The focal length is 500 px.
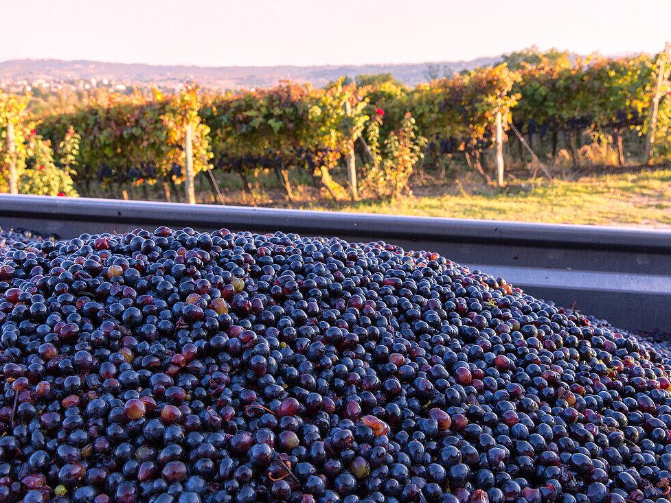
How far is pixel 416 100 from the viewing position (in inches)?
352

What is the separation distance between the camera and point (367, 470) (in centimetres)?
85

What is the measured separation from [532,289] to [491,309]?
56 cm

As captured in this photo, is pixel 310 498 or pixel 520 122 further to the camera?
pixel 520 122

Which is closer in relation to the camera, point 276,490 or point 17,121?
point 276,490

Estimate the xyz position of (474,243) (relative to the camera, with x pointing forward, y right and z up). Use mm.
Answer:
(1877, 528, 31)

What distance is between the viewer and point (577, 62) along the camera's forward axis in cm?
968

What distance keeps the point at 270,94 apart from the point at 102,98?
3168 millimetres

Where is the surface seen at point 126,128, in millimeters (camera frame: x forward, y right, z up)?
(7744, -3232, 1899)

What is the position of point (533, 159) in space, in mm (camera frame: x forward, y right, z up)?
(9914, 3977, 1844)

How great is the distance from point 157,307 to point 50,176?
665cm

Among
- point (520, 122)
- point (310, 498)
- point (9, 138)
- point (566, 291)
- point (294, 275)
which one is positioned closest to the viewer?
point (310, 498)

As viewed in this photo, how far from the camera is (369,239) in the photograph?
1.95m

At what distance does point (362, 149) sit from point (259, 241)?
27.7 feet

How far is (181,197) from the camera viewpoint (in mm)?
9431

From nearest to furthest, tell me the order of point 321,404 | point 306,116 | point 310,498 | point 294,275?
point 310,498 → point 321,404 → point 294,275 → point 306,116

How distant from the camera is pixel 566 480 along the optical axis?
0.92 m

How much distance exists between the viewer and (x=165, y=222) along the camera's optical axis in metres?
2.06

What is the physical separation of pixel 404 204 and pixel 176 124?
342 centimetres

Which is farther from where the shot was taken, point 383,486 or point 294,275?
point 294,275

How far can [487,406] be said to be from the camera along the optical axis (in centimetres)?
102

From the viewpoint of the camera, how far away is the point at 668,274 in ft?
5.66

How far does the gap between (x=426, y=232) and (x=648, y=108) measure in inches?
355
